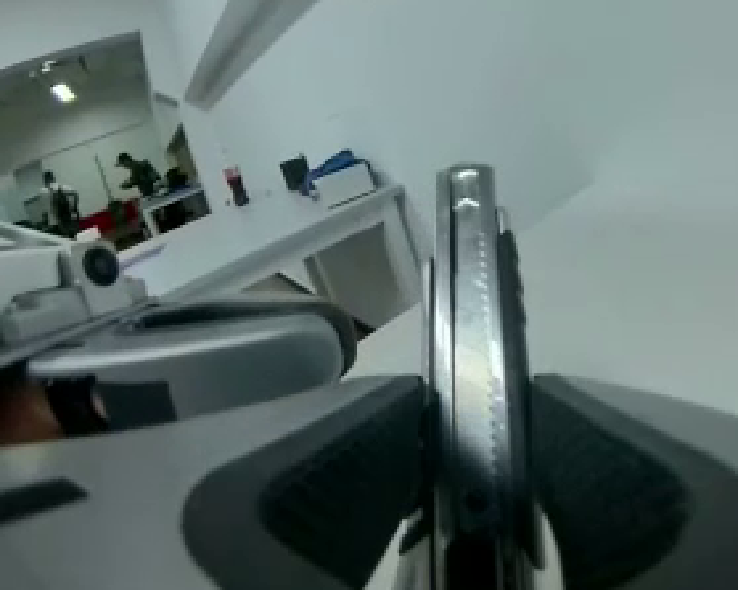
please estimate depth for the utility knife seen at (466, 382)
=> 120 millimeters.
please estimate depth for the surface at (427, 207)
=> 996 millimeters.
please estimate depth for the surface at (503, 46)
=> 557 millimeters.
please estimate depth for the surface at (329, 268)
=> 1704 millimeters.
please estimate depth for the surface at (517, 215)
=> 744 millimeters.
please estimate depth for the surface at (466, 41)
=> 614 millimeters.
